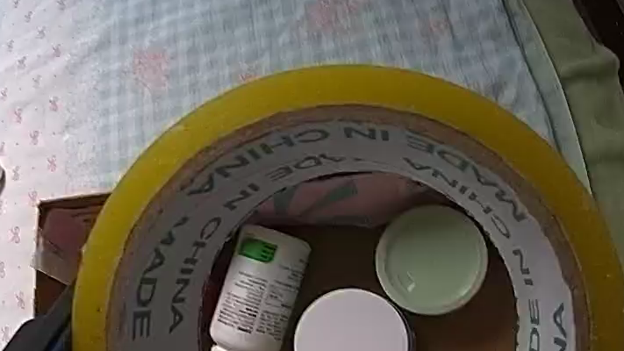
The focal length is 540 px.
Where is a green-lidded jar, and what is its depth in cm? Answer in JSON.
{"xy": [432, 260], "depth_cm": 32.0}
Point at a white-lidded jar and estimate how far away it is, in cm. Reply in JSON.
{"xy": [353, 343], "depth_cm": 29.5}
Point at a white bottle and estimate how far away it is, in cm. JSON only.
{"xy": [255, 303], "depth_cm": 32.4}
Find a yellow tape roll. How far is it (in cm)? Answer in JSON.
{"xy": [571, 215], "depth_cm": 8.4}
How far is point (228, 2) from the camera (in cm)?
47.5
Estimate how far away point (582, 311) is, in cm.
8.2
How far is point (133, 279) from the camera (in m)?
0.089
